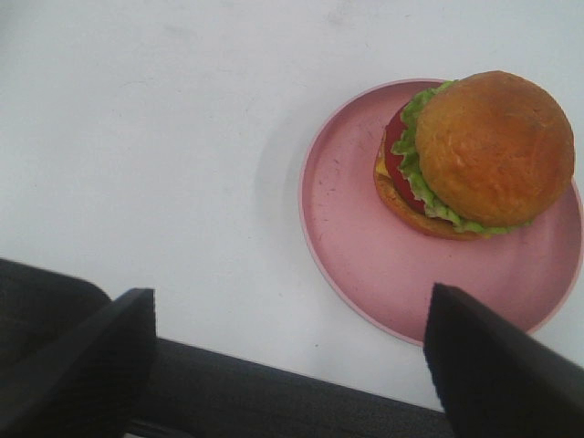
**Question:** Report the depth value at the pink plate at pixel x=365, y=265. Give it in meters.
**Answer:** roughly 0.338 meters

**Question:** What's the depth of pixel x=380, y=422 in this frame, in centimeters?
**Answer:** roughly 30.7 centimeters

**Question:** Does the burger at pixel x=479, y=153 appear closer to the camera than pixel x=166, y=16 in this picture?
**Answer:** yes

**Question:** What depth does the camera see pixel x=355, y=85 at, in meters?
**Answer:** roughly 0.395 meters

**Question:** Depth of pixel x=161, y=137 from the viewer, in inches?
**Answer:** roughly 14.6 inches

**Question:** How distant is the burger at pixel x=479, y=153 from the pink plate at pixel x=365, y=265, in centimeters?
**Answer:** roughly 11.6 centimeters

